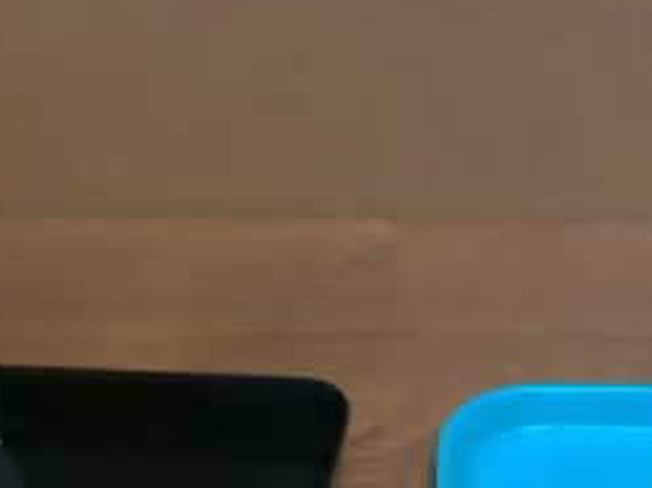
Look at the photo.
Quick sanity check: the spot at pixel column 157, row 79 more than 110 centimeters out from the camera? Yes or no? No
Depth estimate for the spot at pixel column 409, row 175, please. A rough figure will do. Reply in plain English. About 61 centimeters.
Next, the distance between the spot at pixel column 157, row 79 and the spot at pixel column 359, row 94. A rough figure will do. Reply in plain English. Around 14 centimeters, point to point.
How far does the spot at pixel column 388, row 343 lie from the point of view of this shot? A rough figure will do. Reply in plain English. Estimated at 46 centimeters.
